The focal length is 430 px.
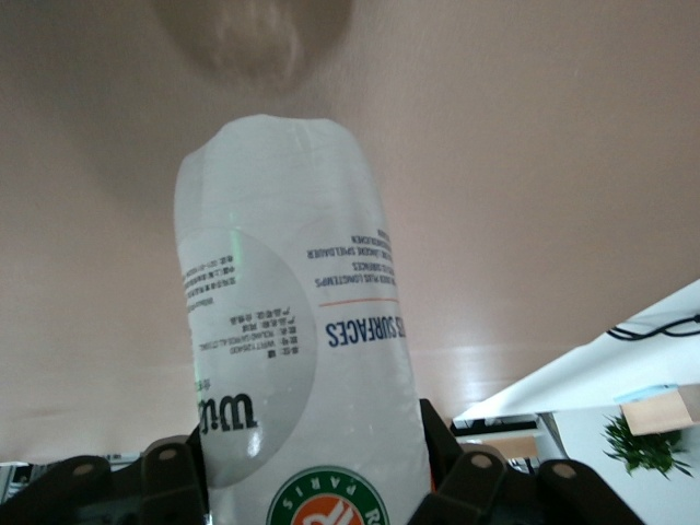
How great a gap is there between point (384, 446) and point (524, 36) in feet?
0.56

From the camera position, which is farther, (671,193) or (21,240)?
(671,193)

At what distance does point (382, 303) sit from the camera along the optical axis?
0.13 metres

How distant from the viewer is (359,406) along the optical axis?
114mm

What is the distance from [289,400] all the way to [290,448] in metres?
0.01

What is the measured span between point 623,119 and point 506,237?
115mm

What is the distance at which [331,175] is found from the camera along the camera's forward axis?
0.430 ft

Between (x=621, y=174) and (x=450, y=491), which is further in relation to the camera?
(x=621, y=174)

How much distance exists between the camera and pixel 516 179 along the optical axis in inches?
10.27

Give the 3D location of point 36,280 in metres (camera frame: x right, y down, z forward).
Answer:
(-0.235, 0.010, 0.311)

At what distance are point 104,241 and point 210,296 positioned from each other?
0.651ft

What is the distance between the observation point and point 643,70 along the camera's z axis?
0.20m

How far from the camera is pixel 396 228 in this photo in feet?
0.97

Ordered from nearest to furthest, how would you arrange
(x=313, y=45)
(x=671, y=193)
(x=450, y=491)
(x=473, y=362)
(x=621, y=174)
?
(x=450, y=491)
(x=313, y=45)
(x=621, y=174)
(x=671, y=193)
(x=473, y=362)

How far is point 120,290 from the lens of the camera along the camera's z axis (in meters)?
0.34

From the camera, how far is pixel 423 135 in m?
0.22

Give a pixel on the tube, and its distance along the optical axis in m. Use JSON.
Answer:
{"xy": [296, 317], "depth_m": 0.116}

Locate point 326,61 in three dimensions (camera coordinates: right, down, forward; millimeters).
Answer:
(-11, -87, 179)
